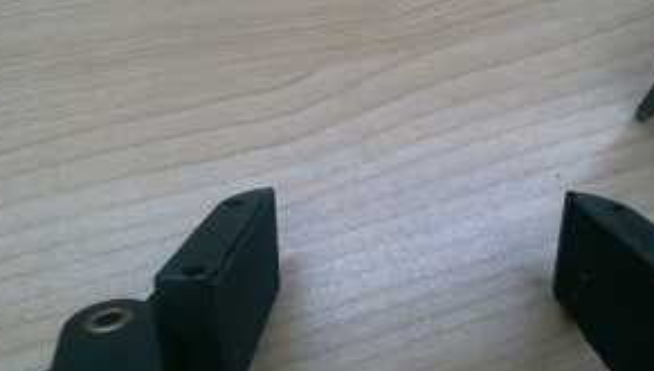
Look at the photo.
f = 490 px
> How far is point x=565, y=365 to point x=219, y=255? Answer in inches.
2.9 in
> Camera distance of the tabletop near x=344, y=64? Answer in inches.
5.6 in
> Let me check the distance from the tabletop near x=344, y=64 to point x=248, y=358. Answer in inches.
3.6 in
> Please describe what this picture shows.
The picture shows two dark gripper fingers held apart above a light, wood-grained surface, with a small part of a dark object visible at the right edge.
> Range to point x=565, y=365? Answer in inches.
3.7 in
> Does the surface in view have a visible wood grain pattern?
Yes, it does.
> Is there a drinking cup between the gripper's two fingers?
No, there is no drinking cup between the fingers.
